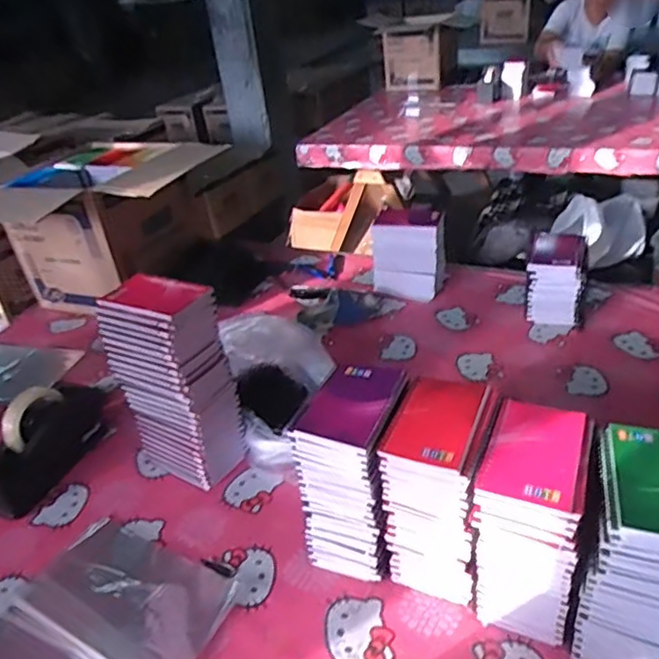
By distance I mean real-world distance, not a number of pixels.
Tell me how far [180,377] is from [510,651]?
0.492 m

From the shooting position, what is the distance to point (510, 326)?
115.3 centimetres

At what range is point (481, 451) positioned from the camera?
587 mm

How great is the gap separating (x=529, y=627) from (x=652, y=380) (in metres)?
0.520

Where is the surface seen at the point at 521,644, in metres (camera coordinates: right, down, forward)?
(0.201, 0.331, 0.629)

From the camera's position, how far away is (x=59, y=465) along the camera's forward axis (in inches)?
36.80

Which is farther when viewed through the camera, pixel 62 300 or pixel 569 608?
pixel 62 300

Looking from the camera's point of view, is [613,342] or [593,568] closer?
[593,568]

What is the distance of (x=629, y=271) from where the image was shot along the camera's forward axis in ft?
8.081

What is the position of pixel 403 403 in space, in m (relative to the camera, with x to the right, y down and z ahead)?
(0.080, 0.080, 0.648)

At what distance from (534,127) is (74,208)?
1877 mm

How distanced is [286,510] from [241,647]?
0.189 meters

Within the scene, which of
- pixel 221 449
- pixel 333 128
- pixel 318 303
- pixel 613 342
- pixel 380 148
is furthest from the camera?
pixel 333 128

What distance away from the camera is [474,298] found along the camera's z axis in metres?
1.256

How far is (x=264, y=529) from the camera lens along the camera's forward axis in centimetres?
79.6

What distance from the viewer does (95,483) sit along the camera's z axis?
0.942 m

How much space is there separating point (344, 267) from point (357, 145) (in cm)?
127.4

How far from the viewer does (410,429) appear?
621 mm

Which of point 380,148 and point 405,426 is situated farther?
point 380,148

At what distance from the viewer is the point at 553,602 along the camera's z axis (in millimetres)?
596

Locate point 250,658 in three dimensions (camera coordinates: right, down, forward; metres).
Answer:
(-0.085, 0.357, 0.650)

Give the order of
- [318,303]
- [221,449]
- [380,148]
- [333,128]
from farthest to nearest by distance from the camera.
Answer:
[333,128] → [380,148] → [318,303] → [221,449]

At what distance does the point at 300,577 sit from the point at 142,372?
0.324 meters
